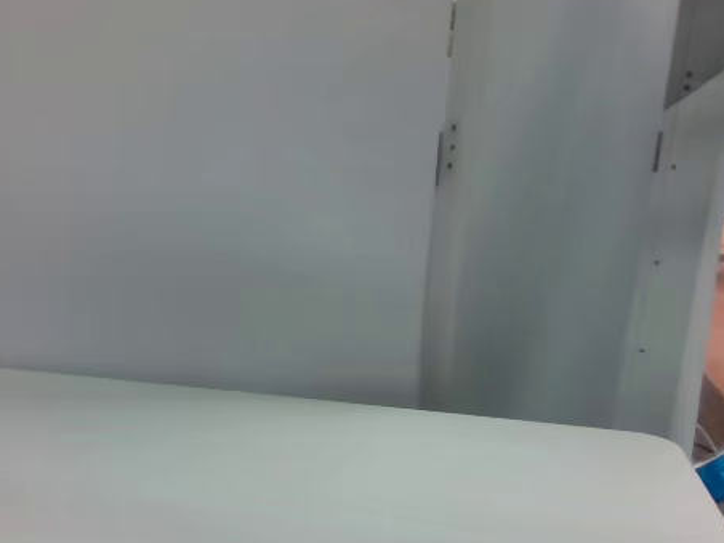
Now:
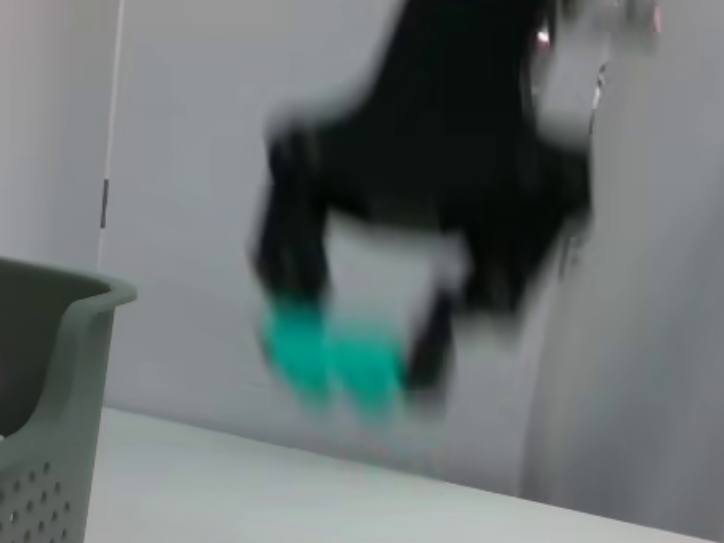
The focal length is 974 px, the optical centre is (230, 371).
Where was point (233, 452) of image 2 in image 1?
[131, 398]
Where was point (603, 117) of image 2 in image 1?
[463, 13]
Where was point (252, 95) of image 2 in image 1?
[102, 21]
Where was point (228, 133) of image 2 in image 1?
[83, 65]
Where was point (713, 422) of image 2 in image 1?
[596, 306]
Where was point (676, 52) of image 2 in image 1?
out of view
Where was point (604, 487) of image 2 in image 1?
[499, 384]
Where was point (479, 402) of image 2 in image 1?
[371, 317]
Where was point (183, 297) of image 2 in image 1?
[59, 243]
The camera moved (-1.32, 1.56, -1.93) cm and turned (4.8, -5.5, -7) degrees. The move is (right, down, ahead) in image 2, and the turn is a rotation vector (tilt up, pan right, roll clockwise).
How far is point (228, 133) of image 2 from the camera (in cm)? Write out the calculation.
In image 1: (83, 65)
Lens distortion: small
Corrected for the turn = (83, 65) rotated by (-4.8, 5.5, 7) degrees = (212, 145)
Shift in x = 212 − 228 = -16 px
Pixels from centre = 212 − 230 = -18 px
Depth = (focal length × move right − pixels from centre × move ahead) / shift = (974 × (-1.32) − (-18) × (-1.93)) / (-16) = (-1285.68 − 34.74) / (-16) = -1320.42 / (-16) = 82.5 cm
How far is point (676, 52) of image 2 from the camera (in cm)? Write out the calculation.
In image 1: out of view, so can't triangulate
Depth ≈ 77.2 cm
